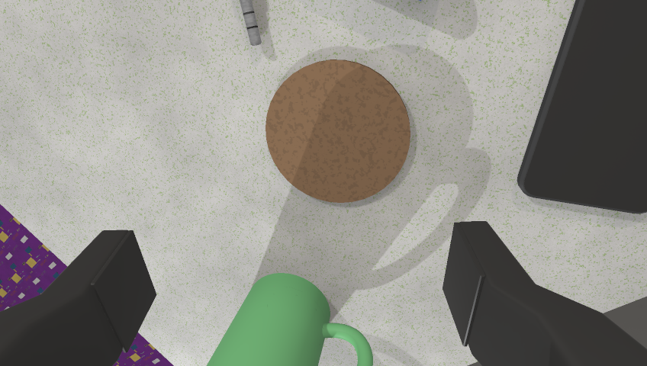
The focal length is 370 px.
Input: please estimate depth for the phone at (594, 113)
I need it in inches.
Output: 7.5 in
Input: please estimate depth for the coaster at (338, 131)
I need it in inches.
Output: 8.9 in
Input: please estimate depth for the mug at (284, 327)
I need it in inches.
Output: 9.2 in
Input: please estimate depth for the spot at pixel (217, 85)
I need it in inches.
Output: 9.2 in
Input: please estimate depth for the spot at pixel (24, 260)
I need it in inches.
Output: 68.1 in
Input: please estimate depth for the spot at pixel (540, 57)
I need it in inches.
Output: 7.6 in
